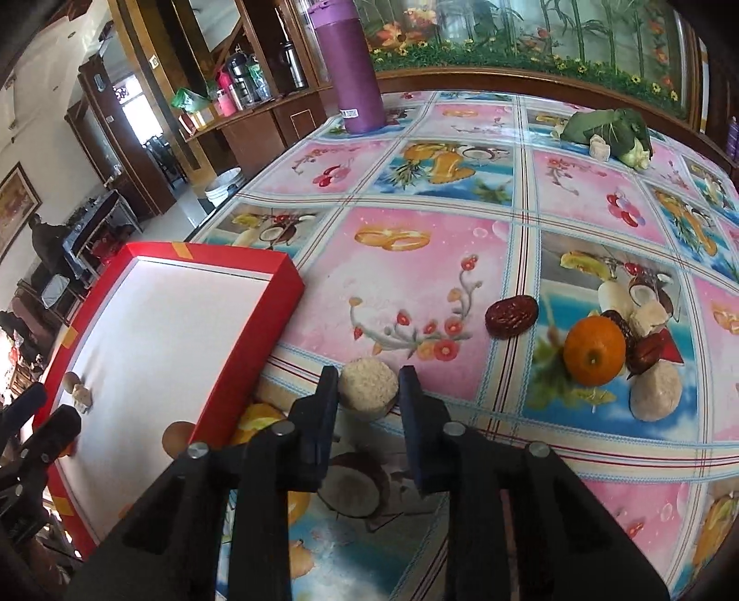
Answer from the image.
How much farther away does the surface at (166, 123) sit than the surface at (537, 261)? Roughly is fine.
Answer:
I'd say 122 cm.
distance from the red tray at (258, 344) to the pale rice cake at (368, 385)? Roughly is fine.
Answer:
Looks like 6 cm.
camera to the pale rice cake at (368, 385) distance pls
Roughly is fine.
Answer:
The pale rice cake at (368, 385) sits about 12 cm away.
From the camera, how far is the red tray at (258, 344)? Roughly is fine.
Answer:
It's about 14 cm away.
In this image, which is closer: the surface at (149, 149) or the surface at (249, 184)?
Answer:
That's the surface at (249, 184).
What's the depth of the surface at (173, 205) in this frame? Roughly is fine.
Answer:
278 cm from the camera.
